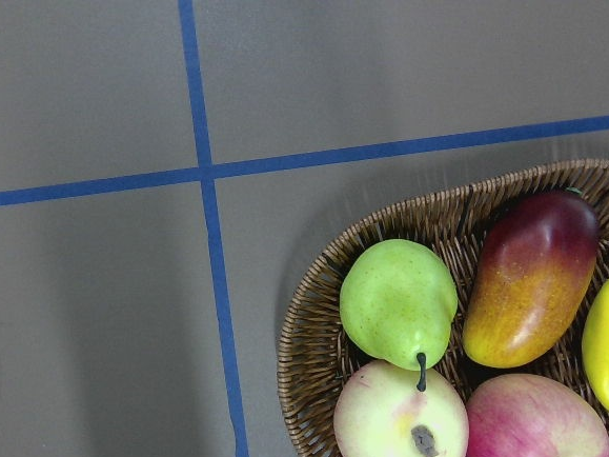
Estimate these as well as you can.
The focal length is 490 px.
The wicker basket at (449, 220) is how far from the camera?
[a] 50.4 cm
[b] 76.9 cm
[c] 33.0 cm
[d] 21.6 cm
[c]
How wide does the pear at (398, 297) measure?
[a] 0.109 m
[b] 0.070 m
[b]
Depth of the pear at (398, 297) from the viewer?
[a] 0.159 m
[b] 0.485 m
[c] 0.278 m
[c]
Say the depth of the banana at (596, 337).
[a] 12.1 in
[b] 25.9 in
[a]
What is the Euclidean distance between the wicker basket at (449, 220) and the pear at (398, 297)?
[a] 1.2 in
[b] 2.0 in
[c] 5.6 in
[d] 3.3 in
[d]
